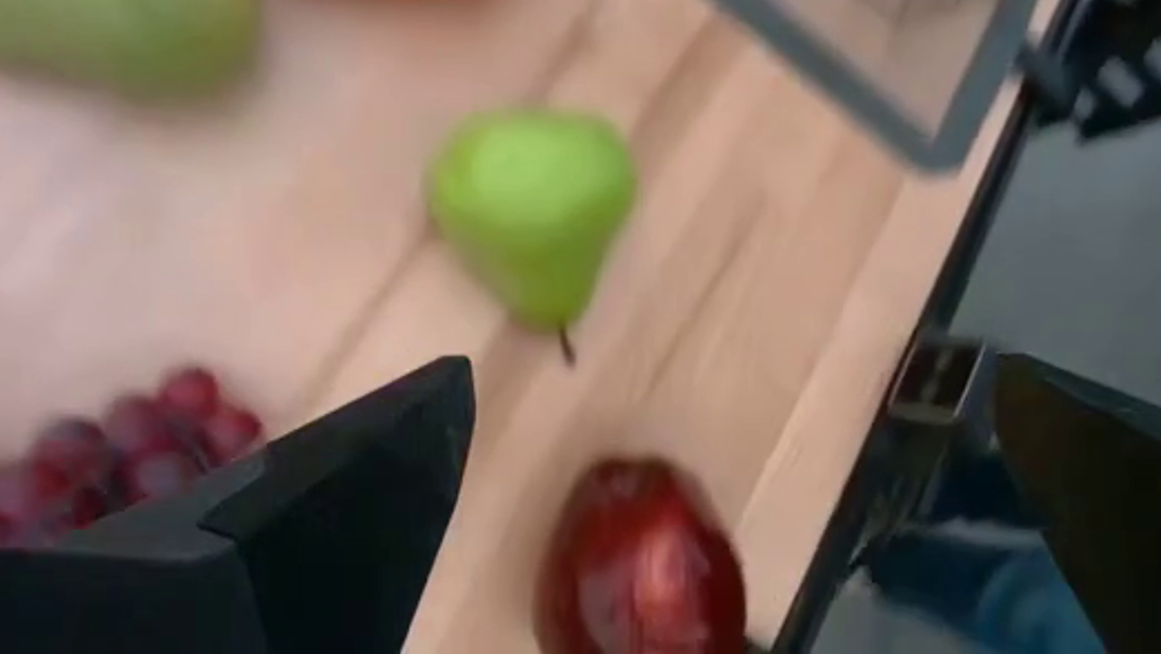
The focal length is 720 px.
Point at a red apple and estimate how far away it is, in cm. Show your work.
Pixel: (641, 566)
Edges: (548, 556), (735, 556)
Size in the image = 735 − 548 = 187 px
Physical size ≈ 6.7 cm
Distance from the camera = focal length × physical size / size in the image = 720 × 6.7 / 187 = 25.8 cm
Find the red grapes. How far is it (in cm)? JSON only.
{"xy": [101, 454], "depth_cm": 21.3}
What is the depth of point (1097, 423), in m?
0.082
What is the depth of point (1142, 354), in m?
1.708
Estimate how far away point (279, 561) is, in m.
0.062
